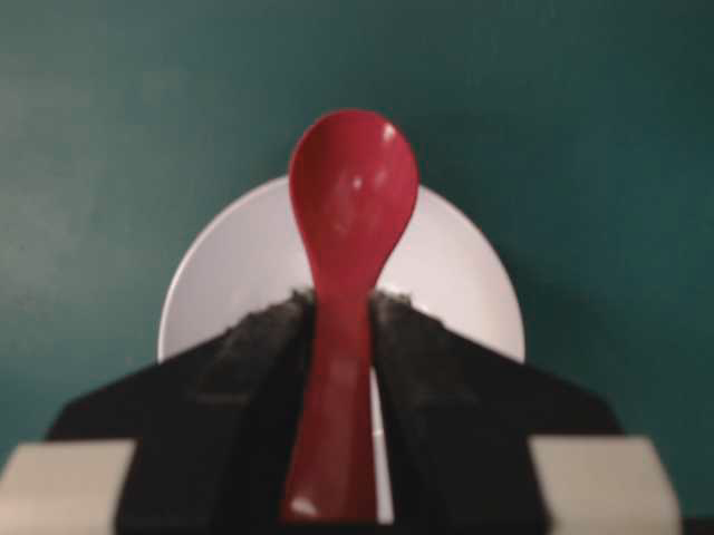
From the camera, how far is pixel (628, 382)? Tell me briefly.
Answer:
Close to 361mm.
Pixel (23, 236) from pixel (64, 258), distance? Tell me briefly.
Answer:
The distance is about 26mm.
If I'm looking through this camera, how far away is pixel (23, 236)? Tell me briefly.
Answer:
Roughly 391mm.
